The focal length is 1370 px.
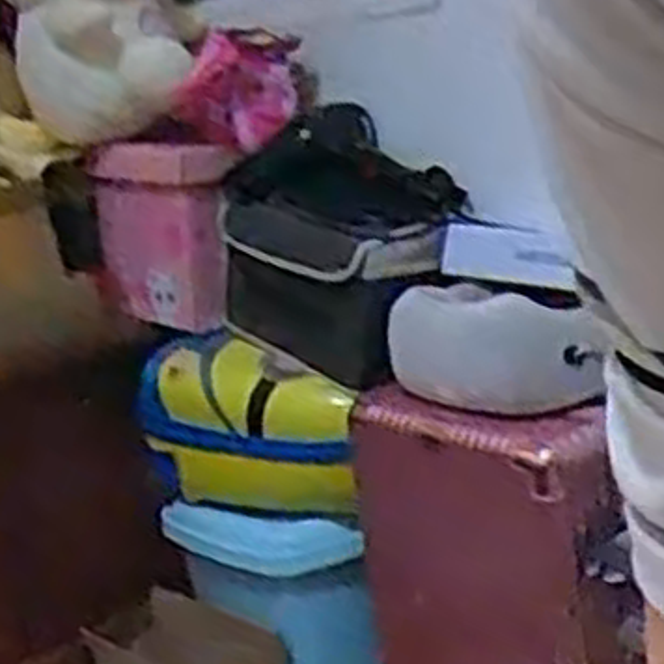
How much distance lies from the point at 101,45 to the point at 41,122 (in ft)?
0.768

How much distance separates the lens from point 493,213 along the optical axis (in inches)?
67.52

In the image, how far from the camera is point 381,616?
1.691 metres

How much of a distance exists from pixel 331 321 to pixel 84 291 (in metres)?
0.439

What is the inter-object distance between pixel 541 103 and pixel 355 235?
29.4 centimetres

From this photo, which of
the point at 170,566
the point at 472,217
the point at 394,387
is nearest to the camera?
the point at 394,387

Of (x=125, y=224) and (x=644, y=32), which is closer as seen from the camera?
(x=644, y=32)

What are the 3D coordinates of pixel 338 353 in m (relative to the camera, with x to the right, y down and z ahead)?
(0.008, 0.025, 1.612)

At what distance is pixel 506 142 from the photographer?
5.675ft

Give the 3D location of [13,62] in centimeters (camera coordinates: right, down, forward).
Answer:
(-44.3, -37.7, 199.2)

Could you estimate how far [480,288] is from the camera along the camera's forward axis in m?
1.661

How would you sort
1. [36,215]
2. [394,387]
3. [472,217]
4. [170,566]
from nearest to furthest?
[394,387], [472,217], [36,215], [170,566]

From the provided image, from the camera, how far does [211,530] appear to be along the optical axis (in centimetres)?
179.6

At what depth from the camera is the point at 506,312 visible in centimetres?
165.2

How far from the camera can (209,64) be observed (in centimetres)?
185.5

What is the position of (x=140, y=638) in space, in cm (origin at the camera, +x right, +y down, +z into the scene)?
(-26.7, 43.0, 194.1)

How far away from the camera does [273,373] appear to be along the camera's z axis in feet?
5.989

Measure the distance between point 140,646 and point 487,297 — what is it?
0.728 m

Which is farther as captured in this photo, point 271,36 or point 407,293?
point 271,36

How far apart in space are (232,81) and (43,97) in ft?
0.994

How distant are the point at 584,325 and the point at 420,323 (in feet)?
0.757

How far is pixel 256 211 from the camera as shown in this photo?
1.740 metres

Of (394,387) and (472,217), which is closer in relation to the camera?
(394,387)
